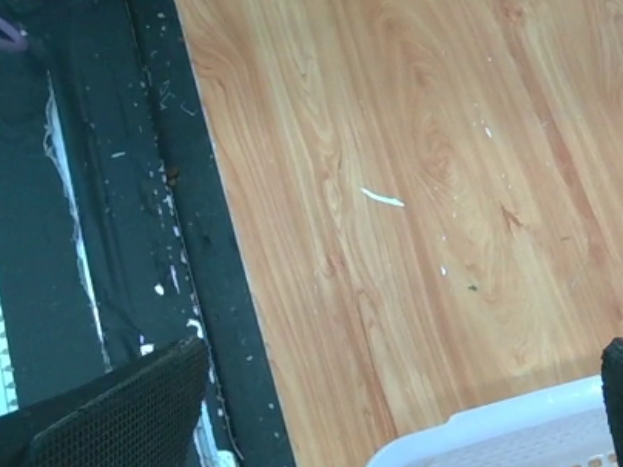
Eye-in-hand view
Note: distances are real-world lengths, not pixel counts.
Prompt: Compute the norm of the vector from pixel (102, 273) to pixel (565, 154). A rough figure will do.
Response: Approximately 0.36 m

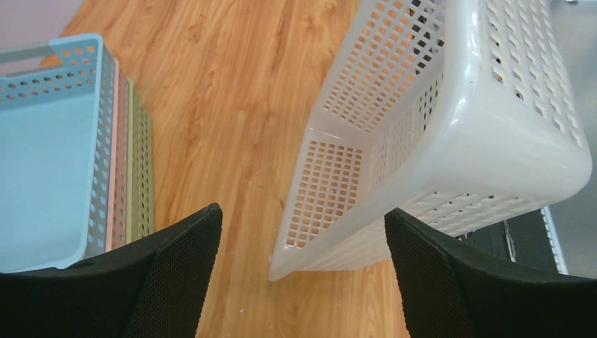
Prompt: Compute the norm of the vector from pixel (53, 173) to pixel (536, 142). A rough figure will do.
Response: Approximately 0.49 m

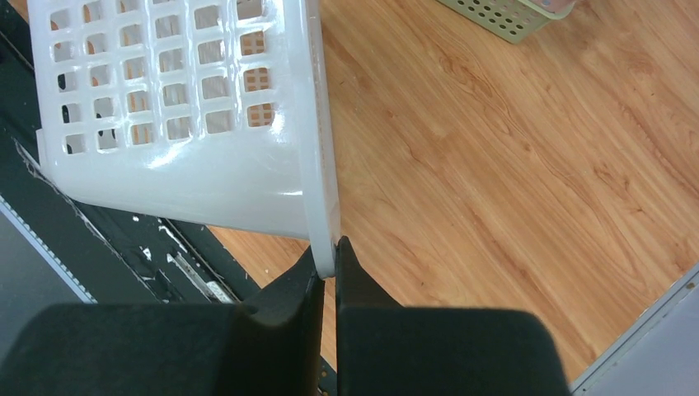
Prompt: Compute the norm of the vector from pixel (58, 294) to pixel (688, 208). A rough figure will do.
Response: Approximately 0.80 m

